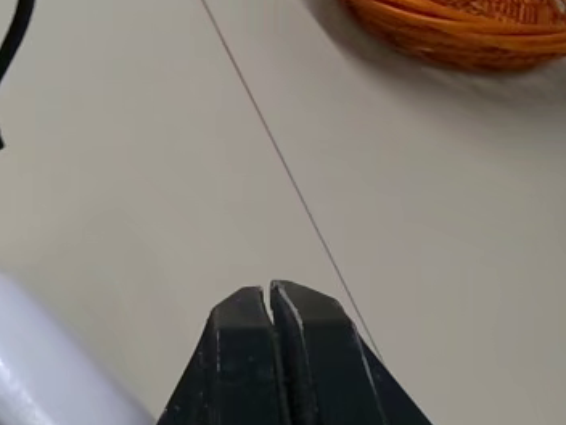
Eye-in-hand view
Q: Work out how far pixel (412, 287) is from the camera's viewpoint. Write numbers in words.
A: Fifteen inches.
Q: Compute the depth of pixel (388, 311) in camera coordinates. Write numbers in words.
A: Fourteen inches.
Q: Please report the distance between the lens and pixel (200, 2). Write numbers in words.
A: Nineteen inches.
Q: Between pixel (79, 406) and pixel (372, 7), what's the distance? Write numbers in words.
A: Seventeen inches.
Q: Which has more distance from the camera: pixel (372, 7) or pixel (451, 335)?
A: Pixel (372, 7).
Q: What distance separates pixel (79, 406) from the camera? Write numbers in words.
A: Four inches.
